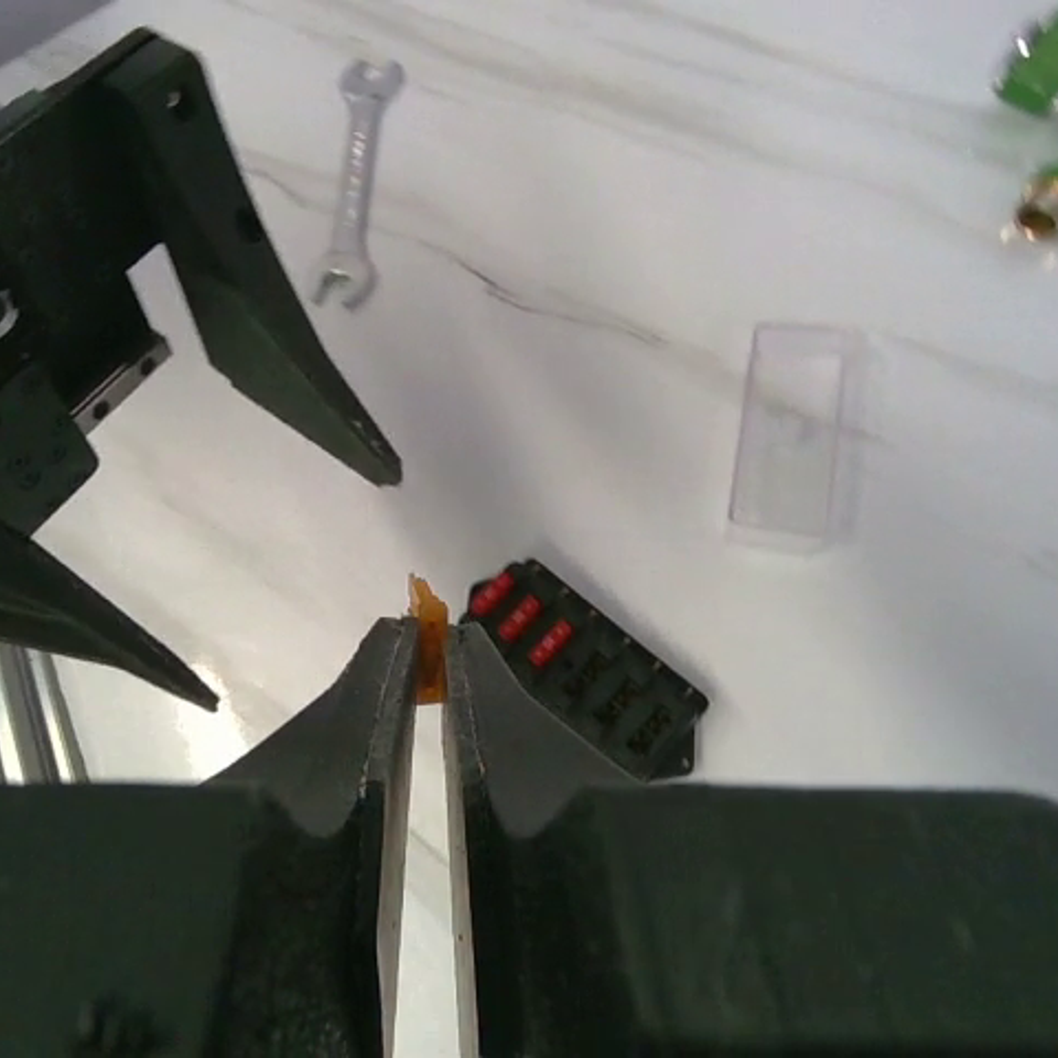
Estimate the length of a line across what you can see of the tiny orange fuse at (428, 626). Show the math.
Physical size: about 2.0 cm
Opposite edges: (428, 583), (428, 704)
Size in the image = 704 - 583 = 121 px
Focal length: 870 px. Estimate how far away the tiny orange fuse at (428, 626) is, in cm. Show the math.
Depth = focal length * physical size / size in the image = 870 * 2.0 / 121 = 14.4 cm
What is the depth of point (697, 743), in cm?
33.4
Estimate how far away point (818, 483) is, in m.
0.357
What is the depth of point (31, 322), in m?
0.213
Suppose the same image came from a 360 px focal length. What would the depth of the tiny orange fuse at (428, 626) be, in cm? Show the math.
Depth = focal length * physical size / size in the image = 360 * 2.0 / 121 = 6.0 cm
